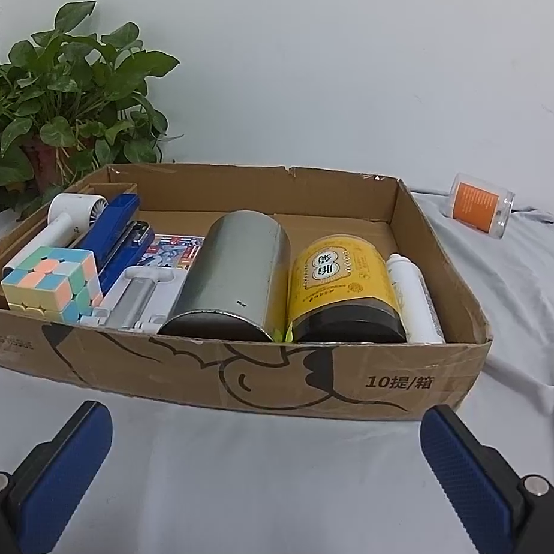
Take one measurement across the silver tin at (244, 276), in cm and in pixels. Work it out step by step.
Real size ≈ 7.9 cm
Edges: (188, 270), (287, 281)
Size in the image = sqrt((287 - 188)^2 + (281 - 270)^2) = 100 px
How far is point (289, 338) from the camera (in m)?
0.241
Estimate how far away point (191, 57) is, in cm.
58.3
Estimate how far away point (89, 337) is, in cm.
23.7
